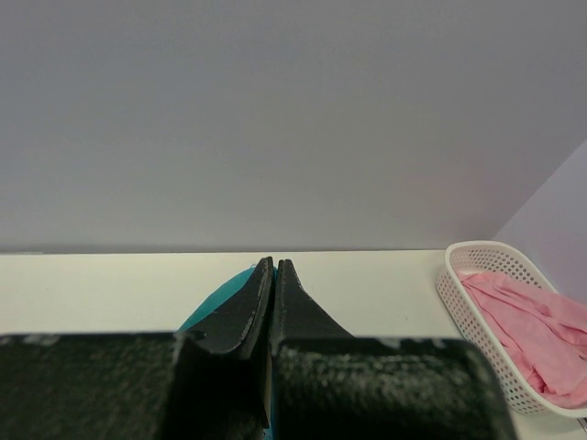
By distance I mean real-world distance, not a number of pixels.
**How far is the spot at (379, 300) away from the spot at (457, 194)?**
Somewhere around 26.9 cm.

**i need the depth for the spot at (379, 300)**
Estimated at 72.9 cm.

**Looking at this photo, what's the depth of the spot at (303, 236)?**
I'd say 73.7 cm.

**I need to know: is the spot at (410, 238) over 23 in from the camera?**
yes

